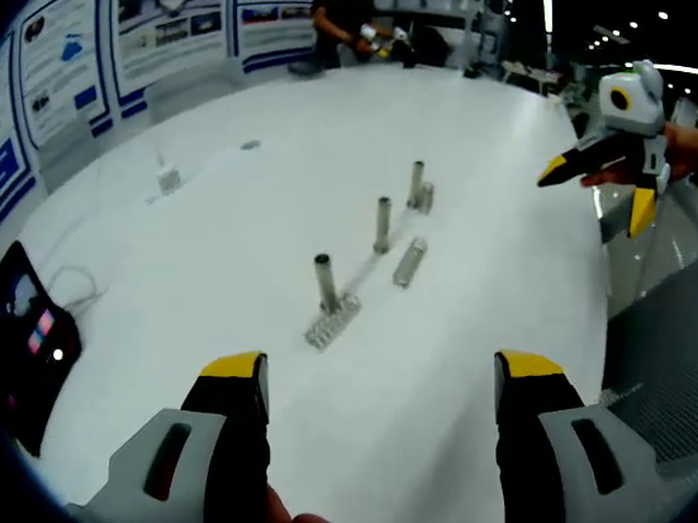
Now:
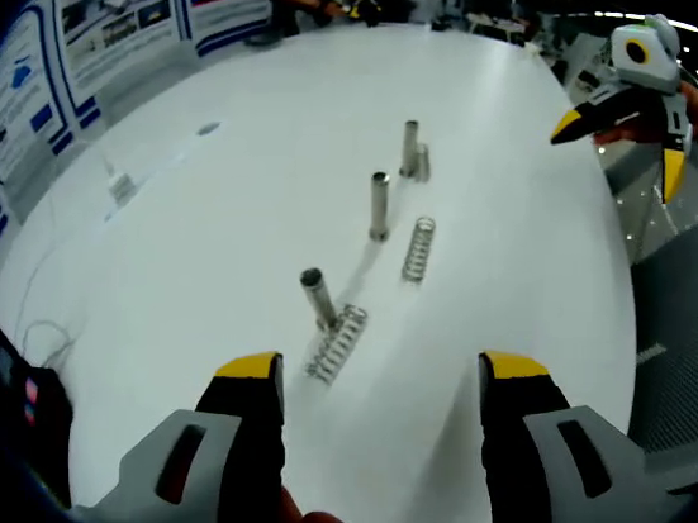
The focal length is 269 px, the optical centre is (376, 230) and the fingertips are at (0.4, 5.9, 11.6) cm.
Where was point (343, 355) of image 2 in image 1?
[336, 331]
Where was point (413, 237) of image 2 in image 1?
[407, 253]
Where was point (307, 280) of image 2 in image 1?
[319, 259]
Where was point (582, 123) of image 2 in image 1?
[567, 167]
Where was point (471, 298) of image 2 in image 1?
[448, 305]
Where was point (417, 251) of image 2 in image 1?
[408, 264]
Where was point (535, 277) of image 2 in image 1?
[509, 299]
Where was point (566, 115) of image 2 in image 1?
[554, 160]
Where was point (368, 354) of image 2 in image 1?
[357, 334]
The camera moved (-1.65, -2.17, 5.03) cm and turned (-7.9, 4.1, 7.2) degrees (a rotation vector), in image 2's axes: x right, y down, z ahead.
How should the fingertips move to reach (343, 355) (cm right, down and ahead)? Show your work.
Same point in image 1: (336, 331)
Lens distortion: small
Without the rotation = (336, 331) rotated by (7.9, -4.1, -7.2) degrees = (329, 297)
Parallax in y = 297 − 355 = -58 px
Pixels from centre = 297 − 230 = 67 px
Depth = (focal length × move down − pixels from centre × move ahead) / parallax = (269 × (-2.17) − 67 × 5.03) / (-58) = (-583.73 − 337.01) / (-58) = -920.74 / (-58) = 15.9 cm
Right of the camera ≈ -2.1 cm
Down from the camera ≈ 8.0 cm
From the fingertips = (right, down, depth) − fingertips = (-2.1, 8.0, 15.9) − (0.4, 5.9, 11.6) = (-2.5, 2.1, 4.3) cm
Would the fingertips close on that exact spot? no
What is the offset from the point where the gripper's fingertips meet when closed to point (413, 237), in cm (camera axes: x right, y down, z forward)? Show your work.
Same point in image 1: (407, 253)
Lens distortion: small
Without the rotation = (407, 253) rotated by (7.9, -4.1, -7.2) degrees = (388, 213)
Parallax in x = 388 − 413 = -25 px
Pixels from centre = 388 − 376 = 12 px
Depth = (focal length × move right − pixels from centre × move ahead) / parallax = (269 × (-1.65) − 12 × 5.03) / (-25) = (-443.85 − 60.36) / (-25) = -504.21 / (-25) = 20.2 cm
Right of the camera = (x − centre x) × depth / focal length = (413 − 376) × 20.2 / 269 = 2.8 cm
Down from the camera = (y − centre y) × depth / focal length = (237 − 230) × 20.2 / 269 = 0.5 cm
From the fingertips = (right, down, depth) − fingertips = (2.8, 0.5, 20.2) − (0.4, 5.9, 11.6) = (2.4, -5.4, 8.6) cm
Would the fingertips close on that exact spot? no
